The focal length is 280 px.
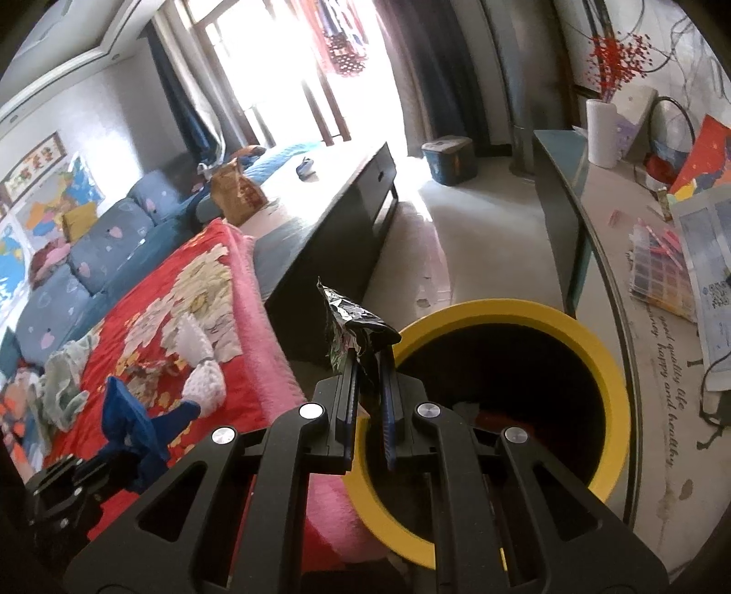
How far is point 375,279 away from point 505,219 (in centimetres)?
69.2

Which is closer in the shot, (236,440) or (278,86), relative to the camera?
(236,440)

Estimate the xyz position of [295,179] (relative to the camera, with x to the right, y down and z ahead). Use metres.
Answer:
(-0.334, -0.532, 1.240)

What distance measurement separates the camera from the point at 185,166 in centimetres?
246.0

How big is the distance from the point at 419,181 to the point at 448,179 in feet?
0.772

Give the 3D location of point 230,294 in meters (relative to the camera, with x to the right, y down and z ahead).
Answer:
(-0.190, 0.005, 0.366)

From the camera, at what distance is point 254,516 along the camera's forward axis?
4.1cm

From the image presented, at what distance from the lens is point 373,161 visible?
1206mm

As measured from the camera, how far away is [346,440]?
0.072m

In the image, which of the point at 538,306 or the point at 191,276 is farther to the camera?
the point at 191,276

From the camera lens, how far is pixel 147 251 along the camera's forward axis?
167.9cm

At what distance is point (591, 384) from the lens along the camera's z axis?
195mm

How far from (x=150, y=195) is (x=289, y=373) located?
9.660 ft

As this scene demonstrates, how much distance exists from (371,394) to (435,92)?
6.291 feet

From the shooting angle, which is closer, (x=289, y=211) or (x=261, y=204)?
(x=289, y=211)

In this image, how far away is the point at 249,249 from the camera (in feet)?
2.415

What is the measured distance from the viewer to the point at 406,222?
1446 millimetres

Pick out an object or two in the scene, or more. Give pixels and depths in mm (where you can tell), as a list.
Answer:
- bin (612, 393)
- glass-topped desk (608, 256)
- dark foil snack wrapper (352, 324): 110 mm
- blue sofa (92, 256)
- dark low cabinet (347, 228): 970 mm
- small blue box (450, 160): 1474 mm
